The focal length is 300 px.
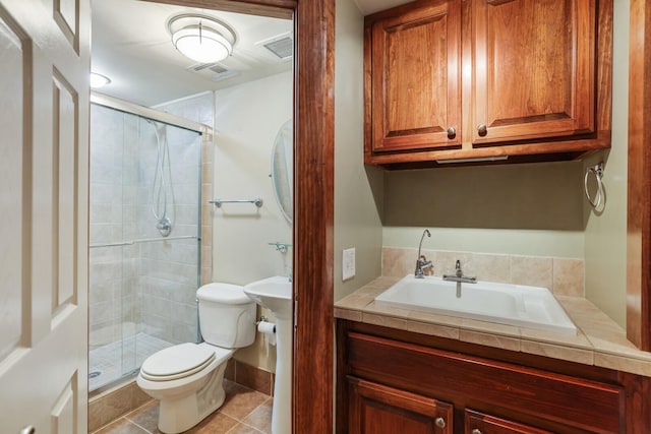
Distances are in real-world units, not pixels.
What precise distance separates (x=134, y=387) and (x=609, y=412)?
2420 millimetres

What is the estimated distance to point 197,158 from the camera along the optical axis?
248 cm

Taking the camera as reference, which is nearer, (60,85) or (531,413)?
(60,85)

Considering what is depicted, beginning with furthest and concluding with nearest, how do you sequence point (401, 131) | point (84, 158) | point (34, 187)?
point (401, 131) → point (84, 158) → point (34, 187)

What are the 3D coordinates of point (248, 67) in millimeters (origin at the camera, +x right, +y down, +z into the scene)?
(-522, -1017, 2070)

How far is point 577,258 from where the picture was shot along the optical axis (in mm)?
1352

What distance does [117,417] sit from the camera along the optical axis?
6.23 ft

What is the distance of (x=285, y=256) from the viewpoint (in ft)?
6.82

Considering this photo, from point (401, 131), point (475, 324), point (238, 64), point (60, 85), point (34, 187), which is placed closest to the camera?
point (34, 187)

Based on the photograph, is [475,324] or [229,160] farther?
[229,160]

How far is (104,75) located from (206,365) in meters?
2.13

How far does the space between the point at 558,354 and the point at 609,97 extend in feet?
2.93

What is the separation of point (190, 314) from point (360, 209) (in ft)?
5.98

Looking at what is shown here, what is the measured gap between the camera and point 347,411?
122 cm

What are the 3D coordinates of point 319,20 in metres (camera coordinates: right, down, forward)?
(-0.02, -0.71, 1.11)

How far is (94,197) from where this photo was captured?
7.82ft

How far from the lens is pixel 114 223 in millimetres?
2459

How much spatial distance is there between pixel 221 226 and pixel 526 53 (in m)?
2.12

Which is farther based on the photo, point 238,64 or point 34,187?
point 238,64

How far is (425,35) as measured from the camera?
136cm

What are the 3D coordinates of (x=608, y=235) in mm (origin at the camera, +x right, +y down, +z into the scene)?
(985, 64, 1059)

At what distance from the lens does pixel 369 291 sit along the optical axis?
142 cm

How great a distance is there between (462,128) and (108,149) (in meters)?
2.50
